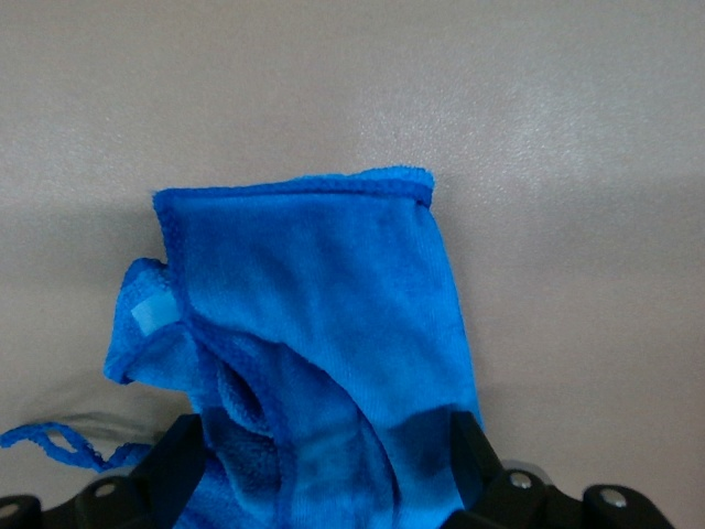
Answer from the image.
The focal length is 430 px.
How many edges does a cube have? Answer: Twelve
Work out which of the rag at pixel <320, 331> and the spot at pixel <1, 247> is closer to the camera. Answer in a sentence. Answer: In the comparison between the rag at pixel <320, 331> and the spot at pixel <1, 247>, the closer to the camera is the rag at pixel <320, 331>.
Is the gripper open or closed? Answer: Open
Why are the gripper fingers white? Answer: They aren't white; they're black.
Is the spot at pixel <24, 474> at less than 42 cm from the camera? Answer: yes
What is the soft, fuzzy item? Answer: A cloth
